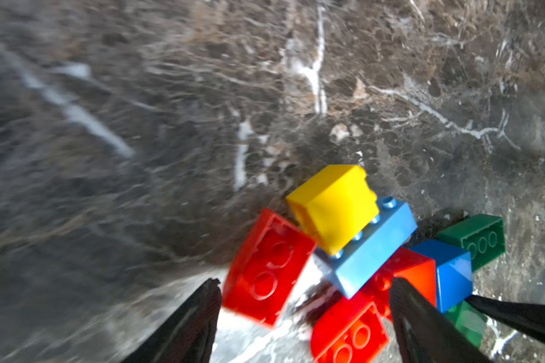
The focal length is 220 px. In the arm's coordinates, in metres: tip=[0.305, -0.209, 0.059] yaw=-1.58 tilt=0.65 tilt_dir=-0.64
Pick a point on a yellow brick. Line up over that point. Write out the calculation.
Yellow brick: at (333, 206)
Spot straight below the gripper: (284, 267)
Error right in the image ≈ 0.025 m
Error up in the image ≈ 0.031 m
Image right, in the arm's axes = (cos(yaw), sin(yaw)) = (cos(-1.58), sin(-1.58)) = (-0.009, -1.000)
Image up, in the arm's axes = (-sin(yaw), cos(yaw)) = (1.000, -0.009)
Move = error right · image right + error up · image up = 0.025 · (-0.009, -1.000) + 0.031 · (1.000, -0.009) = (0.031, -0.025) m
Target = tip + move = (0.305, -0.209) + (0.031, -0.025) = (0.336, -0.234) m
Distance to move = √(0.031² + (-0.025)²) = 0.040 m
Lined up before moving (within 0.02 m)? 0.040 ≥ 0.02, so no
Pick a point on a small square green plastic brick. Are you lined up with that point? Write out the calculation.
Small square green plastic brick: at (476, 234)
Spot straight below the gripper: (284, 267)
Error right in the image ≈ 0.181 m
Error up in the image ≈ -0.002 m
Image right, in the arm's axes = (cos(yaw), sin(yaw)) = (cos(-1.58), sin(-1.58)) = (-0.009, -1.000)
Image up, in the arm's axes = (-sin(yaw), cos(yaw)) = (1.000, -0.009)
Move = error right · image right + error up · image up = 0.181 · (-0.009, -1.000) + (-0.002) · (1.000, -0.009) = (-0.004, -0.181) m
Target = tip + move = (0.305, -0.209) + (-0.004, -0.181) = (0.301, -0.390) m
Distance to move = √((-0.004)² + (-0.181)²) = 0.181 m
Lined up (within 0.02 m)? 0.181 ≥ 0.02, so no
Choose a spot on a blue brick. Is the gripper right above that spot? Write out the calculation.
Blue brick: at (453, 259)
Spot straight below the gripper: (284, 267)
Error right in the image ≈ 0.128 m
Error up in the image ≈ -0.012 m, ignoring height (the point only appears above the landing spot because of the viewpoint)
Image right, in the arm's axes = (cos(yaw), sin(yaw)) = (cos(-1.58), sin(-1.58)) = (-0.009, -1.000)
Image up, in the arm's axes = (-sin(yaw), cos(yaw)) = (1.000, -0.009)
Move = error right · image right + error up · image up = 0.128 · (-0.009, -1.000) + (-0.012) · (1.000, -0.009) = (-0.013, -0.128) m
Target = tip + move = (0.305, -0.209) + (-0.013, -0.128) = (0.292, -0.337) m
Distance to move = √((-0.013)² + (-0.128)²) = 0.129 m
Lined up (within 0.02 m)? 0.129 ≥ 0.02, so no
